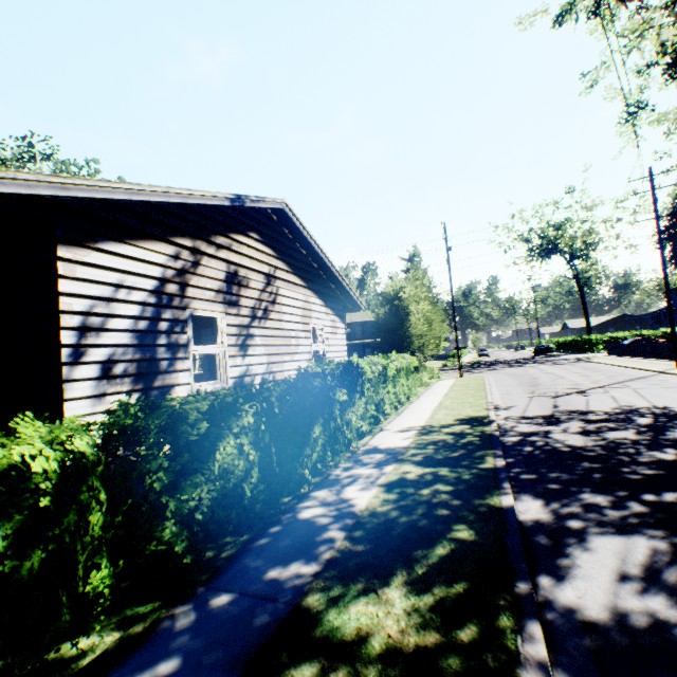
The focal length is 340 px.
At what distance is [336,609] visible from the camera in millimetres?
3137

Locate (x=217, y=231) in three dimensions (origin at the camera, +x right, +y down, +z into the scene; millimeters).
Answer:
(-2637, -2338, 7371)

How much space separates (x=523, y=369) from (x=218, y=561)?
97.2 ft

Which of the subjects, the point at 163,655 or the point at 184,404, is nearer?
the point at 163,655

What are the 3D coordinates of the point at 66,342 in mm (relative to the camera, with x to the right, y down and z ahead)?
(-3577, 49, 4445)

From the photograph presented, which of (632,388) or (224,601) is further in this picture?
(632,388)

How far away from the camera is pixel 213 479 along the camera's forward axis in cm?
436

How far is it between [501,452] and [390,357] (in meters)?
6.06

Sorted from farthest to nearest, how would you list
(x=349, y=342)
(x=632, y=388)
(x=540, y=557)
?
(x=349, y=342)
(x=632, y=388)
(x=540, y=557)

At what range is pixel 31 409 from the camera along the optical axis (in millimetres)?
4641

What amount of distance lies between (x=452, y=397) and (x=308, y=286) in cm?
901

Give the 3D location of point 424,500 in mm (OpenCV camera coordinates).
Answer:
(1332, 2509, 5230)

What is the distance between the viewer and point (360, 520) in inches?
188

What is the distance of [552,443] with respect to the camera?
25.8 ft

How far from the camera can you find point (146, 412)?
12.6ft

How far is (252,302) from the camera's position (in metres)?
8.27

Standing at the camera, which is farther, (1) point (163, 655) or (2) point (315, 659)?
(1) point (163, 655)

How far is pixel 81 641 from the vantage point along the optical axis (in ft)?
10.4

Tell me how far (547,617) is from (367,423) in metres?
6.73

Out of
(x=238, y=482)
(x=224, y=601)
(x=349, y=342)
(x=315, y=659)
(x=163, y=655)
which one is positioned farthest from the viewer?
(x=349, y=342)

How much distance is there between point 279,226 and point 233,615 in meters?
8.90

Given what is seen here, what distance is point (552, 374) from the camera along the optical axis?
22391mm

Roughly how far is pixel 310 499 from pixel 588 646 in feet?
12.7
